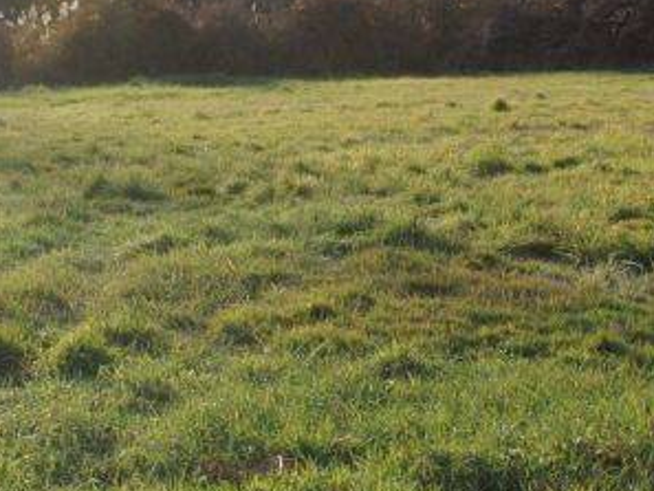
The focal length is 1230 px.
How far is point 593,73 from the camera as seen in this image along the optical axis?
22655 mm

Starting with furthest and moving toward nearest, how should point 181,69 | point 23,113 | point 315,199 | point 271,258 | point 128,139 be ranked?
point 181,69 > point 23,113 > point 128,139 > point 315,199 > point 271,258

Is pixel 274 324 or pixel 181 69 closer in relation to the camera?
pixel 274 324

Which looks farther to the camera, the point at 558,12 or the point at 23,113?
the point at 558,12

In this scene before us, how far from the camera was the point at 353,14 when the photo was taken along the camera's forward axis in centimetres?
2615

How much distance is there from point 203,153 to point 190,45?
13925 millimetres

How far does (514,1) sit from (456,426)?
74.6 feet

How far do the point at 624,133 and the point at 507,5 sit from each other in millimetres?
14421

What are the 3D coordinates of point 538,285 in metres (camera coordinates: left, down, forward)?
(-1.16, 0.22, 6.65)

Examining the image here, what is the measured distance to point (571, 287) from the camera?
6.62 metres

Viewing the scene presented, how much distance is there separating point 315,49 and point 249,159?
588 inches

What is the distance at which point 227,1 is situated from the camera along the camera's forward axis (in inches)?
1045

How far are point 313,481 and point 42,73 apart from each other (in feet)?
70.3

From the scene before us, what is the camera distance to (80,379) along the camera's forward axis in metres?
5.24

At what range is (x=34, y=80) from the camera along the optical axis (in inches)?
946

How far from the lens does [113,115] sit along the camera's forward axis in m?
16.3

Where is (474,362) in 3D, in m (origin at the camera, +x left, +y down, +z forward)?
(-0.65, 0.51, 5.35)

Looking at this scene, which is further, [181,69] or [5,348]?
[181,69]

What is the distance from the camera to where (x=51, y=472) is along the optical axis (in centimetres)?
418

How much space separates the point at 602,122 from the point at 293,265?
7.11m

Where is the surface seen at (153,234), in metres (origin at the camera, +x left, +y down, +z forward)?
(1.15, -0.07, 8.22)

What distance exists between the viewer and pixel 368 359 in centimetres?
532

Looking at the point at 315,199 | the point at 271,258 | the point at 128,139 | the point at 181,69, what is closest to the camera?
the point at 271,258
